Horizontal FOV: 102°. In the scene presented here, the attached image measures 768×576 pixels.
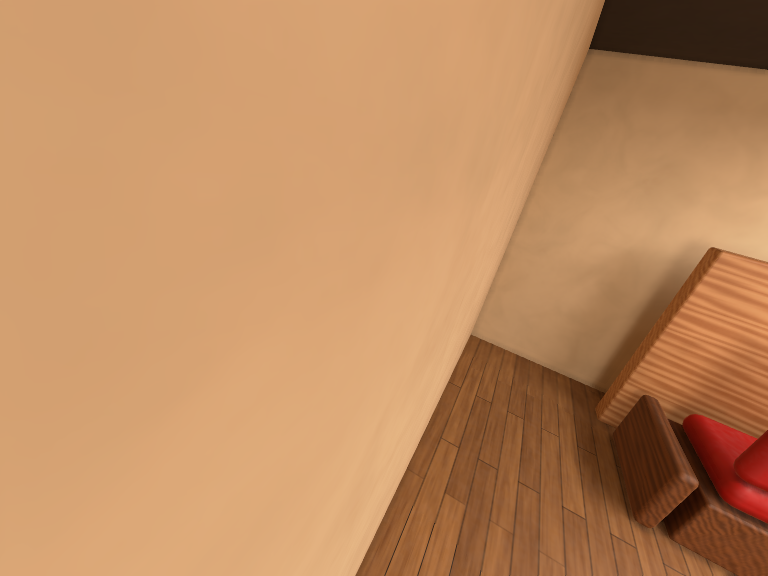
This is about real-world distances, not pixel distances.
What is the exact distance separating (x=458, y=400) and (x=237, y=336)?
9.129 feet

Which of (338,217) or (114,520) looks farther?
(338,217)

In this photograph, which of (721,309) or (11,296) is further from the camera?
(721,309)

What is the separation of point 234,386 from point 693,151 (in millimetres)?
3513

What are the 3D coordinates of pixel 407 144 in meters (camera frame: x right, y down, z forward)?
(0.015, -0.090, 0.195)

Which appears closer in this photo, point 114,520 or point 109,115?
point 109,115

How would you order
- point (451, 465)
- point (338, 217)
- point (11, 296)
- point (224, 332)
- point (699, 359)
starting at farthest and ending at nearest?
point (699, 359)
point (451, 465)
point (338, 217)
point (224, 332)
point (11, 296)

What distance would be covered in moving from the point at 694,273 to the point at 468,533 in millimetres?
2405

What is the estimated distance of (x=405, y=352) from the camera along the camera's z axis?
454 millimetres

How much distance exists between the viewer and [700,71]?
226.2 centimetres

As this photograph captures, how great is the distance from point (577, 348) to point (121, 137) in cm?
380.7

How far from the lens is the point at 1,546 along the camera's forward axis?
0.252 feet

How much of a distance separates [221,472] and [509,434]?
2.73 m

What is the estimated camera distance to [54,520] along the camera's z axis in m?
0.09

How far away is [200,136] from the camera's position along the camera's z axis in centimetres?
8.2

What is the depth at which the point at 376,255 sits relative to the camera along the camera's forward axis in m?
0.22

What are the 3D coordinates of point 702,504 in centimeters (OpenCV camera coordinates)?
(187.1, 127.2, 183.1)

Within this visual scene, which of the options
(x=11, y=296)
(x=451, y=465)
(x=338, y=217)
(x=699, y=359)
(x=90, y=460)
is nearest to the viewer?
(x=11, y=296)

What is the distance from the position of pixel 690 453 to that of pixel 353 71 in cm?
317.0

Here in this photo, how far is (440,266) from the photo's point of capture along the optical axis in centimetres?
44.2

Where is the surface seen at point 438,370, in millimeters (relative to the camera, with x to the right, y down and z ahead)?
(209, 317, 1196)

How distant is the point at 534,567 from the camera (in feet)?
5.43

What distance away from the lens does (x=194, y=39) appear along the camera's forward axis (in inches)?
2.85
